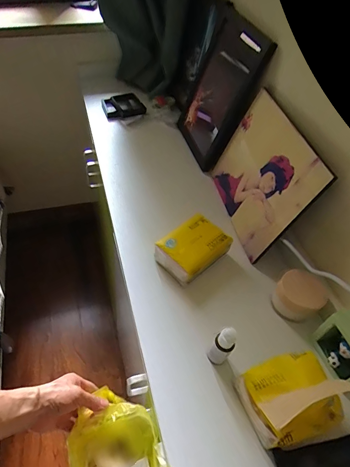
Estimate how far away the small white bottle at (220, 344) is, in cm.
52.8
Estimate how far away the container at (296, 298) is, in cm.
61.1
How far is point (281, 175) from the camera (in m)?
0.69
